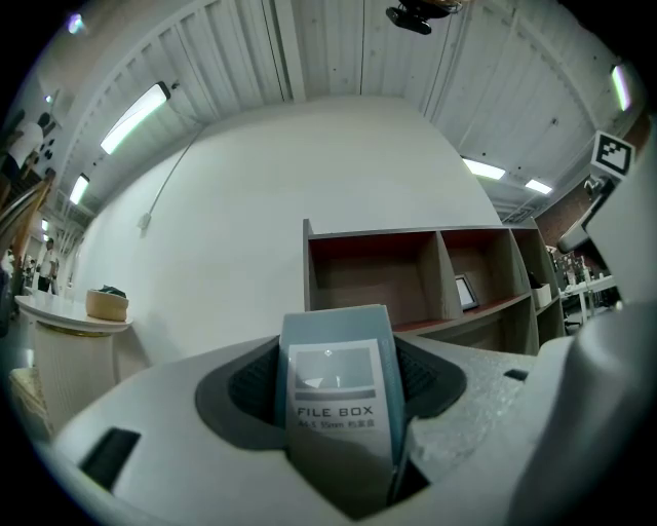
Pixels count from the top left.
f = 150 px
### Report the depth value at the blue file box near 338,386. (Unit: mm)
about 75 mm

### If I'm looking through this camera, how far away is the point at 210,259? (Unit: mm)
about 483 mm

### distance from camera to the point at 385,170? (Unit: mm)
about 588 mm

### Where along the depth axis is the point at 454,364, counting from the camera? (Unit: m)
about 0.05 m

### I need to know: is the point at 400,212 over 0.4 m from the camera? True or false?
true

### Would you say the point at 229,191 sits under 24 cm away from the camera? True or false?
false

